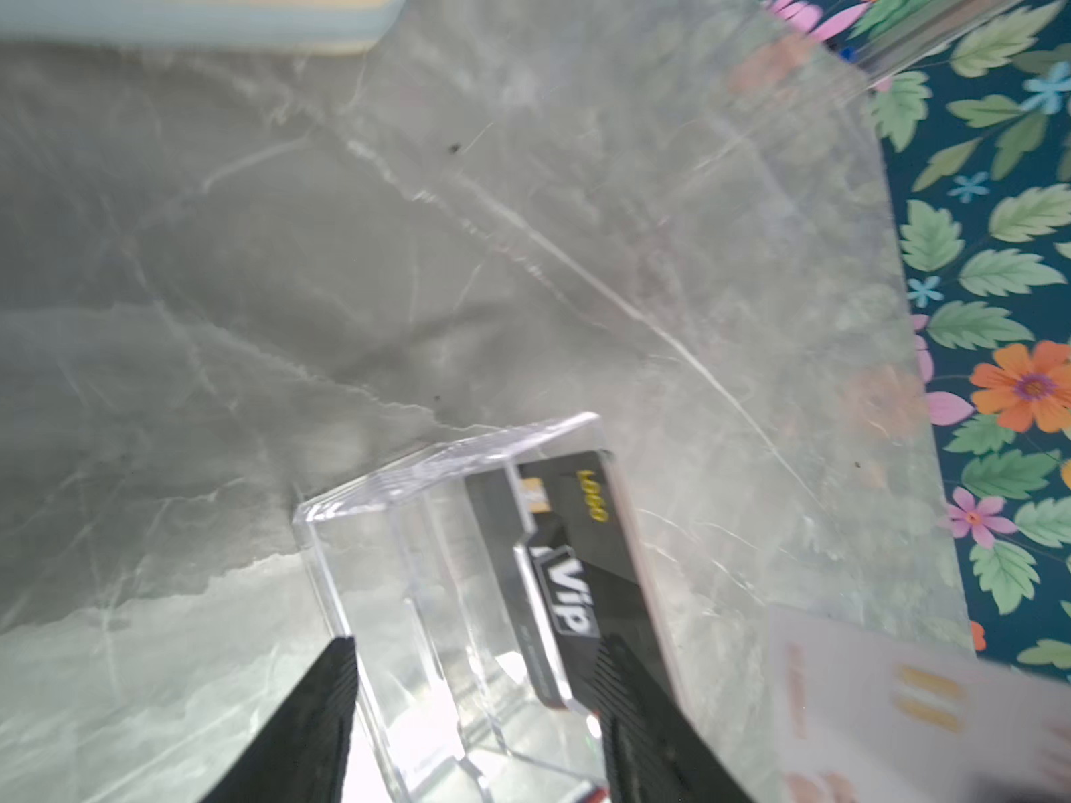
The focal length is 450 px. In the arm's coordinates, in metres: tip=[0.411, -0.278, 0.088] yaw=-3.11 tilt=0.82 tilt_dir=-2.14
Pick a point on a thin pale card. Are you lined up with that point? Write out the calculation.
Thin pale card: at (907, 696)
Going straight down, the gripper lands at: (365, 595)
Error right in the image ≈ 0.060 m
Error up in the image ≈ -0.002 m
Image right, in the arm's axes = (cos(yaw), sin(yaw)) = (cos(-3.11), sin(-3.11)) = (-1.000, -0.032)
Image up, in the arm's axes = (-sin(yaw), cos(yaw)) = (0.032, -1.000)
Move = error right × image right + error up × image up = 0.060 × (-1.000, -0.032) + (-0.002) × (0.032, -1.000) = (-0.060, 0.000) m
Target = tip + move = (0.411, -0.278) + (-0.060, 0.000) = (0.351, -0.278) m
Length of the move = √((-0.060)² + 0.000²) = 0.060 m
Lined up (within 0.02 m)? 0.060 ≥ 0.02, so no
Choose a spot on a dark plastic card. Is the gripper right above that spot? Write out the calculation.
Dark plastic card: at (559, 576)
Going straight down, the gripper lands at: (365, 595)
Error right in the image ≈ 0.050 m
Error up in the image ≈ 0.007 m
Image right, in the arm's axes = (cos(yaw), sin(yaw)) = (cos(-3.11), sin(-3.11)) = (-1.000, -0.032)
Image up, in the arm's axes = (-sin(yaw), cos(yaw)) = (0.032, -1.000)
Move = error right × image right + error up × image up = 0.050 × (-1.000, -0.032) + 0.007 × (0.032, -1.000) = (-0.050, -0.009) m
Target = tip + move = (0.411, -0.278) + (-0.050, -0.009) = (0.361, -0.287) m
Length of the move = √((-0.050)² + (-0.009)²) = 0.051 m
Lined up (within 0.02 m)? 0.051 ≥ 0.02, so no
